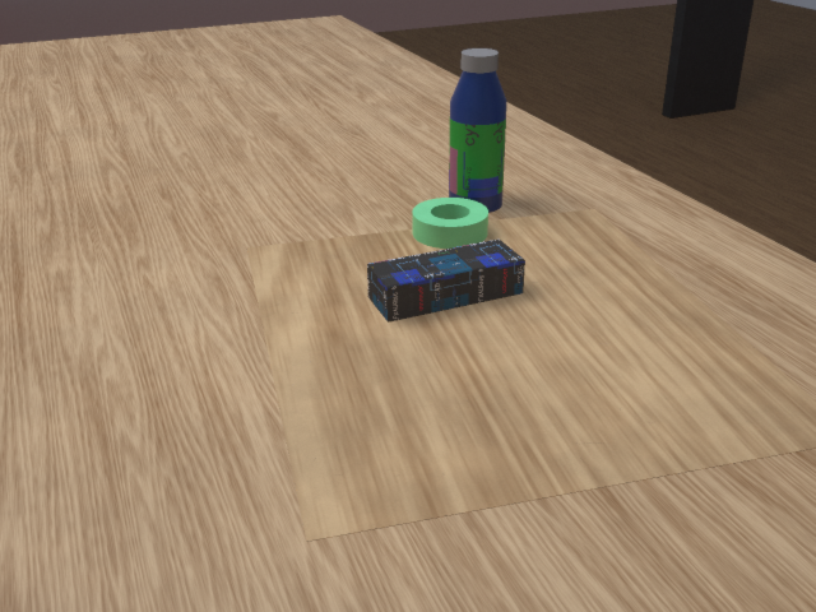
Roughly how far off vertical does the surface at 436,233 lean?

0°

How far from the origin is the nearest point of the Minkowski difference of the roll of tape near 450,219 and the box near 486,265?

49 mm

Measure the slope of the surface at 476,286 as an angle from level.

90°

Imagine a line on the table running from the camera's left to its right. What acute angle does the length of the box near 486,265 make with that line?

22°

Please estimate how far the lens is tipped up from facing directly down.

61°

